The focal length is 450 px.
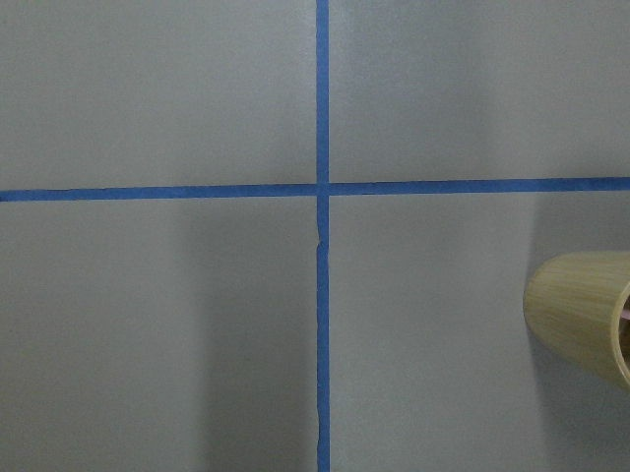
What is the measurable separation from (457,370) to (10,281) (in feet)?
1.265

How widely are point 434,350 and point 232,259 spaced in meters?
0.178

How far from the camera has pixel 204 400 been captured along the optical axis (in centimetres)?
37.7

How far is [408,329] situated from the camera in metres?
0.361

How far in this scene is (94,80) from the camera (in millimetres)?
391

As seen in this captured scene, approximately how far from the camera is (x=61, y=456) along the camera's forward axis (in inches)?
15.34

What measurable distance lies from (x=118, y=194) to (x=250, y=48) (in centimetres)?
16.5

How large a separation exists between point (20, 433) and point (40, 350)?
2.96 inches

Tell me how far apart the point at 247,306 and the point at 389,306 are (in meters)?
0.115

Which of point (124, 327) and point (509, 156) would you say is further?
point (124, 327)

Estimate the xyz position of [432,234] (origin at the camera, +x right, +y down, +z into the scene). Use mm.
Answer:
(92, 0, 360)

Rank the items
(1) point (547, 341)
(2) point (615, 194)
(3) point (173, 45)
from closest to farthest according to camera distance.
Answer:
(1) point (547, 341)
(2) point (615, 194)
(3) point (173, 45)

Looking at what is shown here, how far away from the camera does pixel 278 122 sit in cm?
37.4

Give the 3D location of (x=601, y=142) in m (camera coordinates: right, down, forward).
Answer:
(0.218, -0.071, 0.347)

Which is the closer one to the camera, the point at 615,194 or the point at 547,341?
the point at 547,341

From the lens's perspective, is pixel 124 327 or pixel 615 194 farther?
pixel 124 327

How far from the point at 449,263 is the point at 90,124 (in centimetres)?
32.3

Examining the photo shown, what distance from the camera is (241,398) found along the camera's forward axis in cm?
37.4

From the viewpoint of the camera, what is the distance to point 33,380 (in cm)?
39.3

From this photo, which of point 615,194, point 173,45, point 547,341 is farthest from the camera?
point 173,45

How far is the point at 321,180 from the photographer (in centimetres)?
36.9

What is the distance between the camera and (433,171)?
0.360 m

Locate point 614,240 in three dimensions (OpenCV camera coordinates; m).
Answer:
(0.227, 0.004, 0.345)
